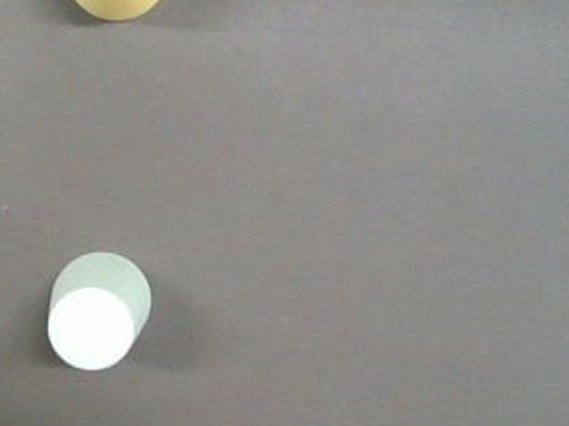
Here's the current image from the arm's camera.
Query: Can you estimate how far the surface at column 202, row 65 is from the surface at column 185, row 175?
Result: 0.080 meters.
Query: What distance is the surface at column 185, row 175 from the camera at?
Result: 0.577 meters.
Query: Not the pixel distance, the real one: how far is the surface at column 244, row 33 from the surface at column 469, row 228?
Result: 0.221 meters.
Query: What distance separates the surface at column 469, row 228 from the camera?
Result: 0.614 meters.
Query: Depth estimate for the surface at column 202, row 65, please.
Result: 0.570 meters.
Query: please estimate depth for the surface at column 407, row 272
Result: 0.611 meters.
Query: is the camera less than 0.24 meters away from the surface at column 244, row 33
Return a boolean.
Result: False
